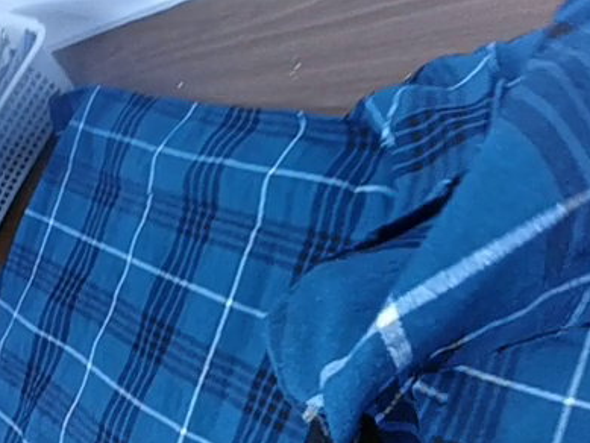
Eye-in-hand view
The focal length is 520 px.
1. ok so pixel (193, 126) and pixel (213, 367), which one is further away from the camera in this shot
pixel (193, 126)
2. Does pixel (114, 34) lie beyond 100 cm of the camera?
no
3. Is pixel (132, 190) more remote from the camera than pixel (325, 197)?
yes
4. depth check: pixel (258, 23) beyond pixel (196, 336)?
yes
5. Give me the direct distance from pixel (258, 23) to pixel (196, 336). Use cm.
31.4
